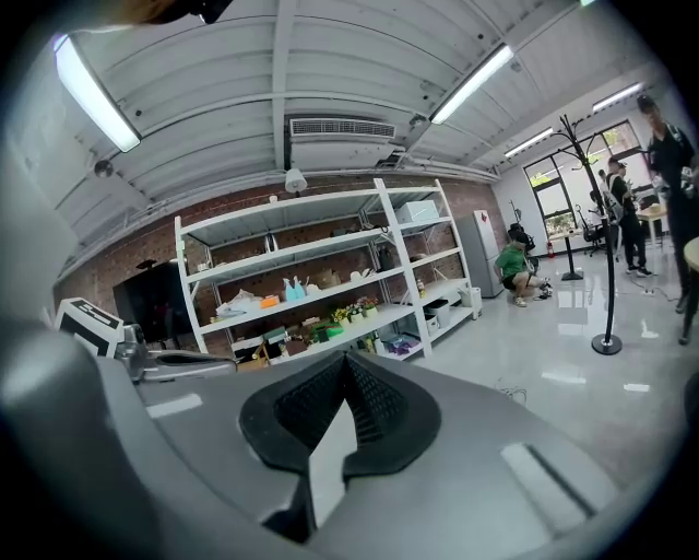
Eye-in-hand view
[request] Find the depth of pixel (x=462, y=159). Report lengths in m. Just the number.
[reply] 2.71
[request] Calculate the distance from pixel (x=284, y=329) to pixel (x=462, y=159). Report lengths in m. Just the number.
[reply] 4.52
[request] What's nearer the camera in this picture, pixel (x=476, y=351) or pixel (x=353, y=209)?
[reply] pixel (x=476, y=351)
